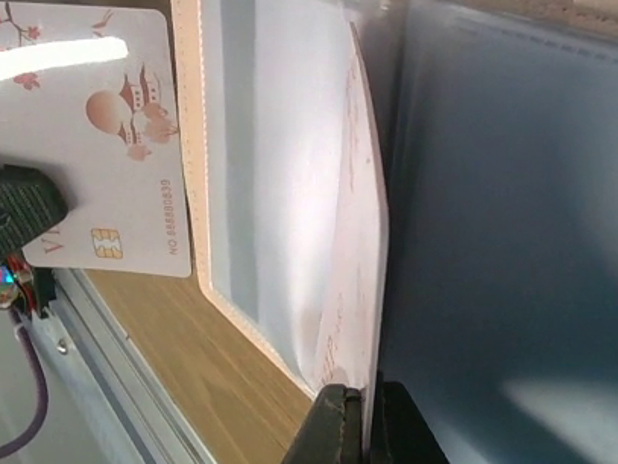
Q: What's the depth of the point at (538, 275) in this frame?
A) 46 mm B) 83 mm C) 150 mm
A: B
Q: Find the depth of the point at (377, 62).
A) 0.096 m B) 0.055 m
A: A
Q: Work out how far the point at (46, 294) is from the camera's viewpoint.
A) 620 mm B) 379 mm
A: B
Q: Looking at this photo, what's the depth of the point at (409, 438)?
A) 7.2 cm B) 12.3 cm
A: A
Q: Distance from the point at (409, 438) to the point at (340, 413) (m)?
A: 0.012 m
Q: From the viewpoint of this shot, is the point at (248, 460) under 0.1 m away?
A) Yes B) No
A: B
